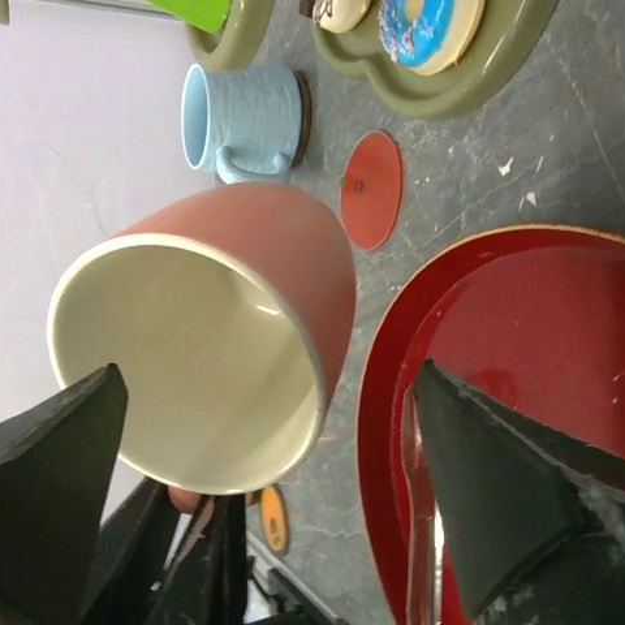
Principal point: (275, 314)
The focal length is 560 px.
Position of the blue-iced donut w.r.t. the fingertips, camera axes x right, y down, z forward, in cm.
[8.3, -16.6, 15.4]
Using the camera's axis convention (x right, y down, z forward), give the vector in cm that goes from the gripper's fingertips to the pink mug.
[-2.4, -2.2, 5.8]
